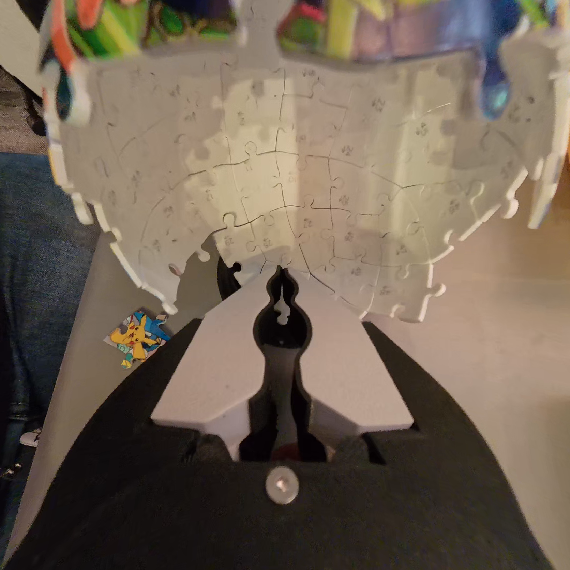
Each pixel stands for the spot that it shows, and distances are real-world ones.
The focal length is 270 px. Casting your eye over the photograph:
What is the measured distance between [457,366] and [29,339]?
27.5 cm

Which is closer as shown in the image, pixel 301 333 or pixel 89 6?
pixel 89 6

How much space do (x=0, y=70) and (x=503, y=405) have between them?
1968 mm

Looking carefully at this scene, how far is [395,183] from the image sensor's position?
106 mm

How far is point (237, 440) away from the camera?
2.81 inches

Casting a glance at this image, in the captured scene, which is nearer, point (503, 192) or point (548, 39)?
point (548, 39)

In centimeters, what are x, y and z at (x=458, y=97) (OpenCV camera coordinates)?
(4.8, -5.2, 8.0)

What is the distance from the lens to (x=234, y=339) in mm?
86

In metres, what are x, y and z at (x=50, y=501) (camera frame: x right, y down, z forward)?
(-0.043, 0.040, 0.048)

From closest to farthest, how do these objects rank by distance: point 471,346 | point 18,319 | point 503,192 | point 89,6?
point 89,6
point 503,192
point 471,346
point 18,319

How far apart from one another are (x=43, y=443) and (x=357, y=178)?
0.671 feet

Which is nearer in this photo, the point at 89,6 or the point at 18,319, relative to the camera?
the point at 89,6

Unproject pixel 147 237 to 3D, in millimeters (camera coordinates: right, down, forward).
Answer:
(-45, -15, 91)

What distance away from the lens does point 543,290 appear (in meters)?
0.152

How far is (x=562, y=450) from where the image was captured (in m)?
0.130

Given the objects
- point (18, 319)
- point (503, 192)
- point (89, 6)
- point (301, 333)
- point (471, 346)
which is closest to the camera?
point (89, 6)

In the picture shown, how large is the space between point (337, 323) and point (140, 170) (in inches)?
3.05

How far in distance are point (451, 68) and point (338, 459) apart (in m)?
0.099

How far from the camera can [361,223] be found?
0.121m

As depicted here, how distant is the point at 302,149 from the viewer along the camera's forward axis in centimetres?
11.9

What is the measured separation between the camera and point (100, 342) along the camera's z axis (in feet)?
0.509

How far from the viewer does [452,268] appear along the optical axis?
0.520 ft
